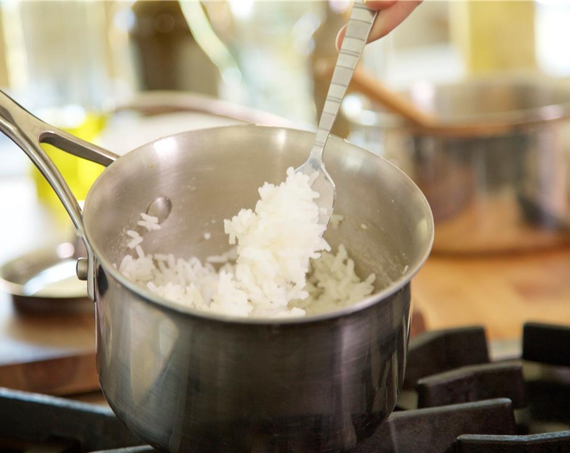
End to end, the pot rim @ column 272, row 320 spans about 16 cm.
